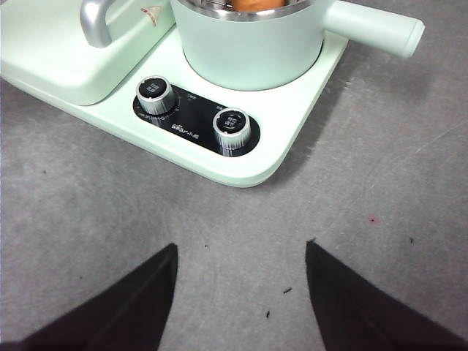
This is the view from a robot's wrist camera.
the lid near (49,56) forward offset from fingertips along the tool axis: 239 millimeters.
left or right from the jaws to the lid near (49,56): Left.
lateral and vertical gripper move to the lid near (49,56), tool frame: 186 millimeters to the left, 62 millimeters up.
